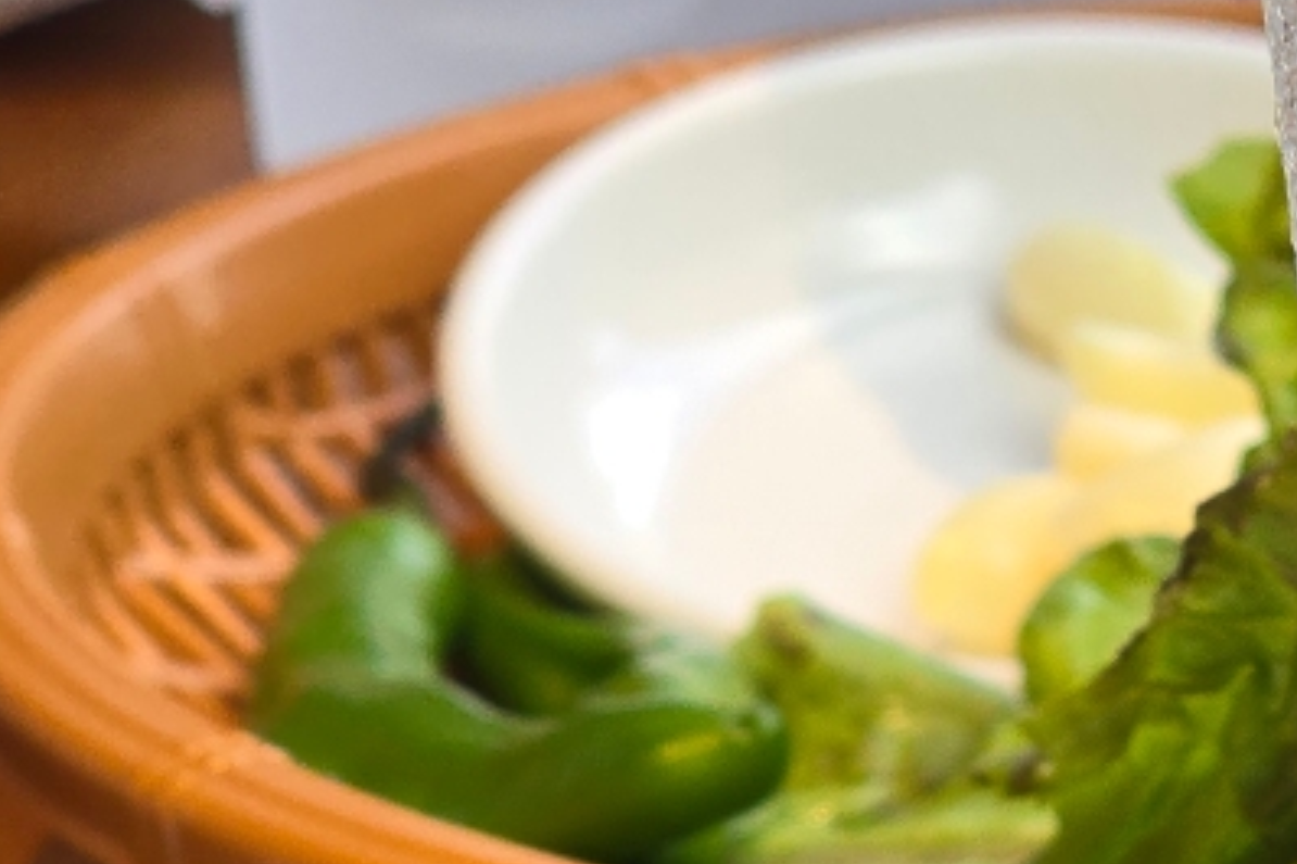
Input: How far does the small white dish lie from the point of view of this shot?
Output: 0.625 m
